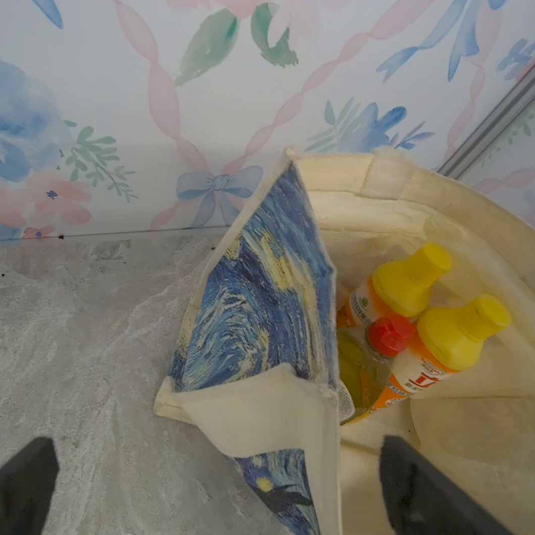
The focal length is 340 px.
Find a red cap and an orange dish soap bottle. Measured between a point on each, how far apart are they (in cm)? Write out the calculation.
Red cap: pixel (389, 332), depth ≈ 27.9 cm
Orange dish soap bottle: pixel (444, 349), depth ≈ 29.0 cm
Offset in the image plane ≈ 5.4 cm
Depth offset = 29.0 - 27.9 = 1.1 cm
Straight-line distance = √(offset in the image plane² + depth offset²) = √(5.4² + 1.1²) = 5.5 cm
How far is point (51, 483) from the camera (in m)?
0.09
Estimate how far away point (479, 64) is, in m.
0.53
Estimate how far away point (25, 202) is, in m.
0.44
